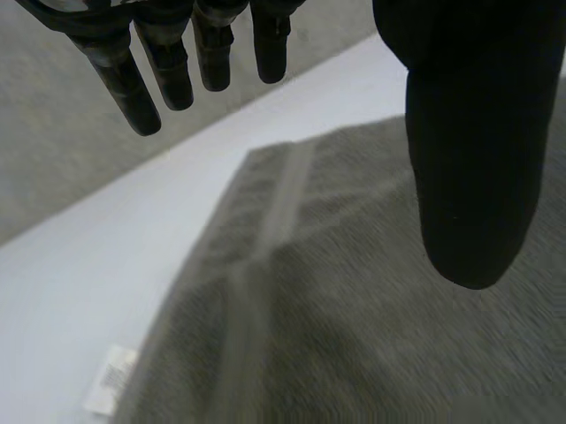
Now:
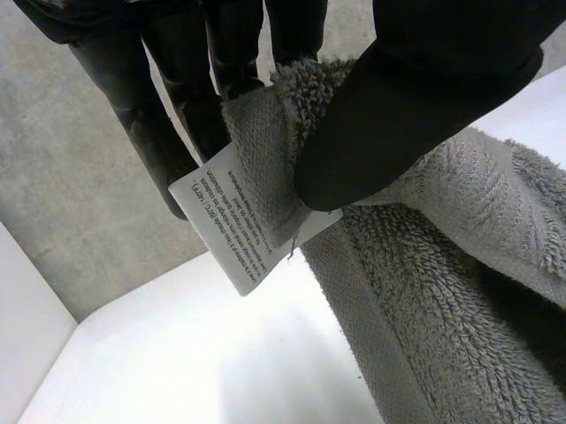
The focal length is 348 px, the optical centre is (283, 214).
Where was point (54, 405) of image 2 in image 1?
out of view
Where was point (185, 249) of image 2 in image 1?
[74, 188]
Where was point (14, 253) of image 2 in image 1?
out of view
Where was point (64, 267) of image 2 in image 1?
out of view
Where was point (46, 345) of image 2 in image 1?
out of view
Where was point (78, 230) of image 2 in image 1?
out of view
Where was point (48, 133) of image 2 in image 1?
out of view
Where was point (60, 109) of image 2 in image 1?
out of view
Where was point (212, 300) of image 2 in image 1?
[111, 236]
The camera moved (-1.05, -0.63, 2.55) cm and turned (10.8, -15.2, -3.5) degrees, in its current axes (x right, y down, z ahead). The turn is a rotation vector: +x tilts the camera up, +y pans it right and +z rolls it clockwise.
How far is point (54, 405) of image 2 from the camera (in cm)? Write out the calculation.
In image 1: out of view, so can't triangulate
Estimated depth ≈ 39.1 cm
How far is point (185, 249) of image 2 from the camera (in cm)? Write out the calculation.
In image 1: (74, 188)
Lens distortion: small
With the camera's turn undone = (74, 188) rotated by (-10.8, 15.2, 3.5) degrees = (184, 245)
Parallax in y = 245 - 249 = -4 px, too small to triangulate
Estimated depth ≈ 66.6 cm
